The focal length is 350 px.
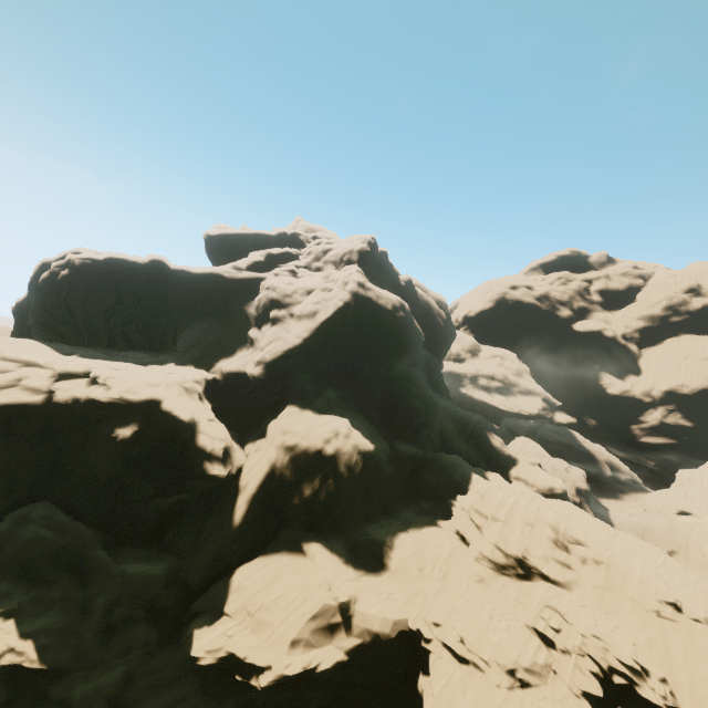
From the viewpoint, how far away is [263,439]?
99.2 feet

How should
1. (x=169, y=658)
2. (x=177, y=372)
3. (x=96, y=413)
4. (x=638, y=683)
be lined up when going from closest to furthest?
(x=638, y=683) → (x=169, y=658) → (x=96, y=413) → (x=177, y=372)

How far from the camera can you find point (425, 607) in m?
20.6

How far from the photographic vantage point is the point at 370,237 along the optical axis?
57.0 metres

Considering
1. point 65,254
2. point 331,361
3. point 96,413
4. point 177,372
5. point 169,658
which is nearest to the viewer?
point 169,658

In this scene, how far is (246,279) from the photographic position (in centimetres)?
4716

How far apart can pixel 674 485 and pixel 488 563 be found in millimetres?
76942

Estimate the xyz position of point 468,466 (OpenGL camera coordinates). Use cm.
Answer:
(1132, -1110, -3500)

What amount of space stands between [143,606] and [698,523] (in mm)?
71022

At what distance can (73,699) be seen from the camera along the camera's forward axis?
53.6ft

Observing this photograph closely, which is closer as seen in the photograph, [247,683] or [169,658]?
[247,683]

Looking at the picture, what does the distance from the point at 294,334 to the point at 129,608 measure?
83.6ft

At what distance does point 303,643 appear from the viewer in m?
18.6

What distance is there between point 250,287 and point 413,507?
3383 cm

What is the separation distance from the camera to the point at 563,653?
1823 cm

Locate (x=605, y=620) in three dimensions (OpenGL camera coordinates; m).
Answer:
(14.11, -14.91, -19.84)

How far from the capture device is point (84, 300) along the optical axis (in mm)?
41594

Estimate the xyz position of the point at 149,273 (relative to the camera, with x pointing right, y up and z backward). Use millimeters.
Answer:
(-25333, 9955, -43938)

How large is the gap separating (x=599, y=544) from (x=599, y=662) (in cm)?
930

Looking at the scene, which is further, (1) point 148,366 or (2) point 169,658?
(1) point 148,366

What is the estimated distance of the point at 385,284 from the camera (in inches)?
2159

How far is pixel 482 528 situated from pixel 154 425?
2494cm

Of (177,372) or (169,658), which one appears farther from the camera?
(177,372)
